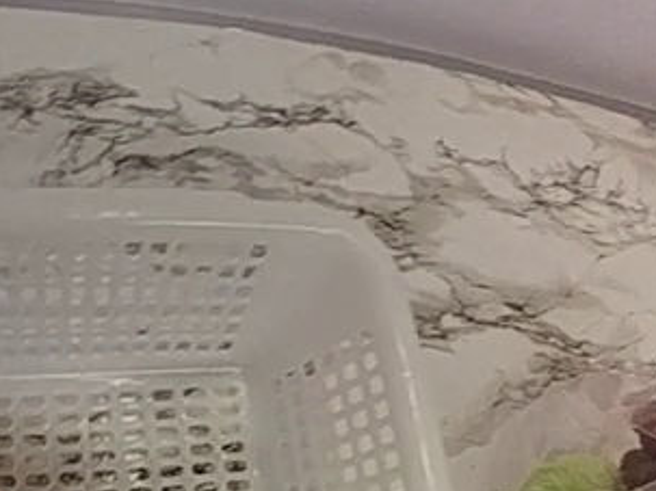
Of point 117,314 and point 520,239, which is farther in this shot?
point 520,239

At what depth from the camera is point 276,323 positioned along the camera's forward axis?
33.7 cm

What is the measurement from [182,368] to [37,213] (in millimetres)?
127

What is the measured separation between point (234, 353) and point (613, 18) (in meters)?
0.403

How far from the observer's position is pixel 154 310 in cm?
31.5

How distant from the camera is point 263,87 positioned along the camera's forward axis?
0.462 meters

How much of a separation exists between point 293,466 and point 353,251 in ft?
0.345

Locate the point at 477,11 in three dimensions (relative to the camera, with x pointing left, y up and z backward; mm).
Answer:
(-111, 175, -521)

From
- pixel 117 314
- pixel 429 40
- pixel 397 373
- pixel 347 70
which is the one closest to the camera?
pixel 397 373

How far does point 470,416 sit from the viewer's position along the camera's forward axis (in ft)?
1.327

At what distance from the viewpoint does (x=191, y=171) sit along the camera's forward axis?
0.413 meters

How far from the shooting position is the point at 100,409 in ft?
1.083

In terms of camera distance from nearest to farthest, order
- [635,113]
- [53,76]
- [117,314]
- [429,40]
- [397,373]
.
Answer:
[397,373], [117,314], [53,76], [429,40], [635,113]

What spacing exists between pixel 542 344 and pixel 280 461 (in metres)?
0.199

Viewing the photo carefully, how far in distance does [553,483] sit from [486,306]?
0.398 feet

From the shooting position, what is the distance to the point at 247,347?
1.157ft

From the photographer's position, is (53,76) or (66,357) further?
(53,76)

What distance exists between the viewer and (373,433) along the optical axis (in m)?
0.284

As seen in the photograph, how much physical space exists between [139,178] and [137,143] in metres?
0.024

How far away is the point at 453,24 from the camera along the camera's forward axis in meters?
0.533

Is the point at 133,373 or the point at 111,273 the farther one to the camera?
the point at 133,373

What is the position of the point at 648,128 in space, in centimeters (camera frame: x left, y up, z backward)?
(-28.4, 10.8, -60.4)

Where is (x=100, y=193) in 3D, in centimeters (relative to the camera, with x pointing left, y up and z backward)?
(8.6, 2.1, -26.8)
